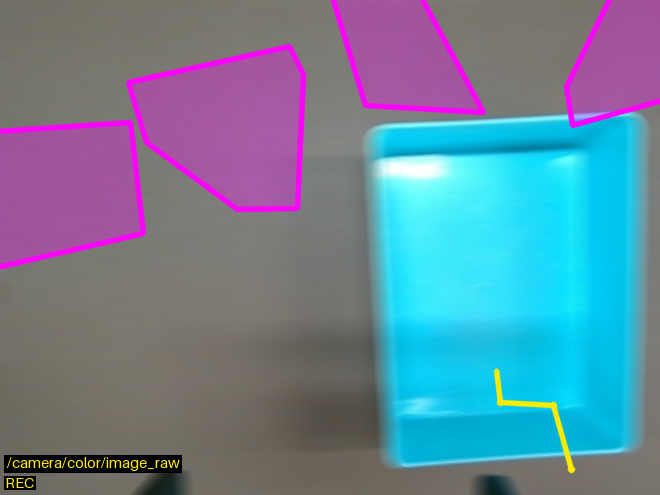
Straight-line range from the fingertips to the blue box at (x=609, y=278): 17.6 in.
